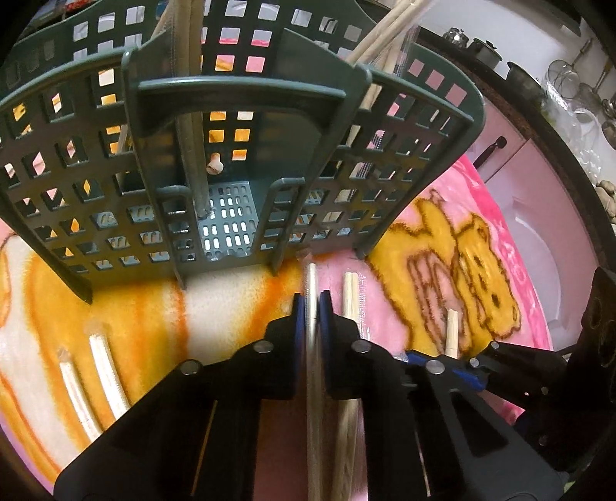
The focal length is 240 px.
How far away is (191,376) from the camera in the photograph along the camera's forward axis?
62 mm

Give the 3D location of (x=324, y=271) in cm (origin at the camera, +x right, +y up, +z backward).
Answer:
(1.0, -1.5, -13.8)

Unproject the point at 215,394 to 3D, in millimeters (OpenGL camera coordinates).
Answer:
(-30, -47, -61)

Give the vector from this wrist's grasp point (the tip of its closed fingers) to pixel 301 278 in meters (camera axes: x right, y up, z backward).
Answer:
(-0.003, 0.017, -0.001)

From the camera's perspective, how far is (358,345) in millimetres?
80

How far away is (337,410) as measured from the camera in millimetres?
100

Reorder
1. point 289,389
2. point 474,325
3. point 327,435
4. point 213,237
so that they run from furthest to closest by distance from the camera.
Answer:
point 474,325 → point 213,237 → point 327,435 → point 289,389

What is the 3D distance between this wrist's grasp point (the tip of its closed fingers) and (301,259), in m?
0.028

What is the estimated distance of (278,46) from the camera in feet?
0.254

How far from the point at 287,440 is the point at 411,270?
138mm

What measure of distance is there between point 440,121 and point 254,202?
0.114 m

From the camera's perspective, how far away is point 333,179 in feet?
0.262

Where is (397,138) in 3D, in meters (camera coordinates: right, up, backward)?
(0.030, 0.036, -0.070)

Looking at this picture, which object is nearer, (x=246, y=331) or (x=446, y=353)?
(x=246, y=331)

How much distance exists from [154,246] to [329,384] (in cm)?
8.1

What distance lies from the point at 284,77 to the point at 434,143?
0.210 feet

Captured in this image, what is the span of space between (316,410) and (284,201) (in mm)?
96

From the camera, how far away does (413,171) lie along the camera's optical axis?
9.2cm

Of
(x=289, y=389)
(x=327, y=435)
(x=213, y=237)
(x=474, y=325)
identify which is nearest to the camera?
(x=289, y=389)

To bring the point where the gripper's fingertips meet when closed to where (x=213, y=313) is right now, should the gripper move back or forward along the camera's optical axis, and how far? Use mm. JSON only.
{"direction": "back", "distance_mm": 24}

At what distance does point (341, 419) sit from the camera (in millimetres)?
96

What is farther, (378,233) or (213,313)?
(378,233)

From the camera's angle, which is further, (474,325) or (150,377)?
(474,325)

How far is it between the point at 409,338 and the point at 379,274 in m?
0.048

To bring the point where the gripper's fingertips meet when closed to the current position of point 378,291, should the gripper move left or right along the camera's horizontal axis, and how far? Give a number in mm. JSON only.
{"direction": "right", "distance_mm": 45}

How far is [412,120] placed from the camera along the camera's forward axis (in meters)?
0.063

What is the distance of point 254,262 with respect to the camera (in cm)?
12.1
